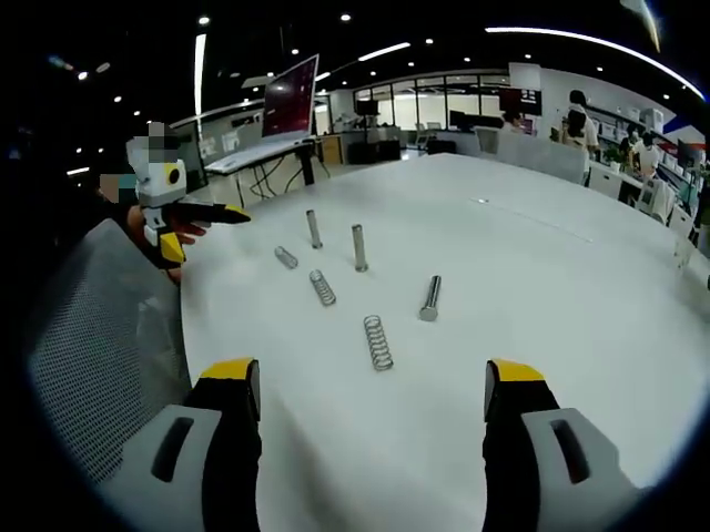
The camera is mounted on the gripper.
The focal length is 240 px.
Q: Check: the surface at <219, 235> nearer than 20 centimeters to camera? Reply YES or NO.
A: NO.
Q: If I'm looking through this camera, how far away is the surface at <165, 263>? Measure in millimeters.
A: Approximately 195 millimeters.
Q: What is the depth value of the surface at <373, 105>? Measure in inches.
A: Depth: 164.9 inches.
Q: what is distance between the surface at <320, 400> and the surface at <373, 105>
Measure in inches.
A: About 208.2 inches apart.
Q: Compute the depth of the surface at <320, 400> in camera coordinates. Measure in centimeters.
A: Roughly 15.3 centimeters.
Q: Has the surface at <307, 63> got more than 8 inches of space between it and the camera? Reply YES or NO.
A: YES.
